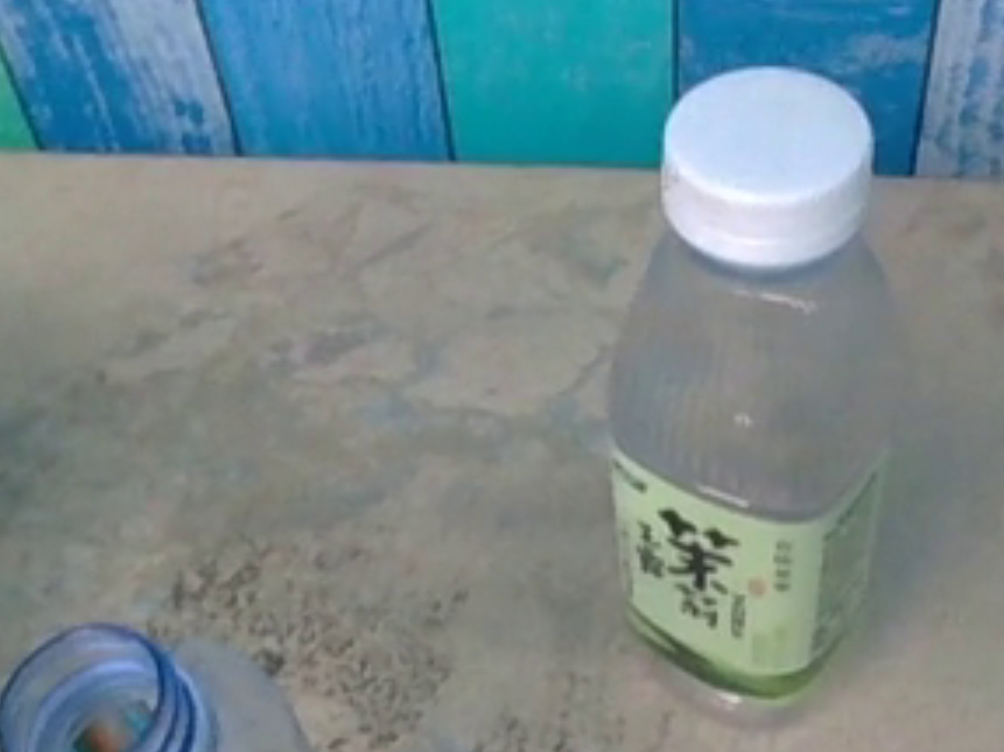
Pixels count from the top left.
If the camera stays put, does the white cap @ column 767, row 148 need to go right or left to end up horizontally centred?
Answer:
left
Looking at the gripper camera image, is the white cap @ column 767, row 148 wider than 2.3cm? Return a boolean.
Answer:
true
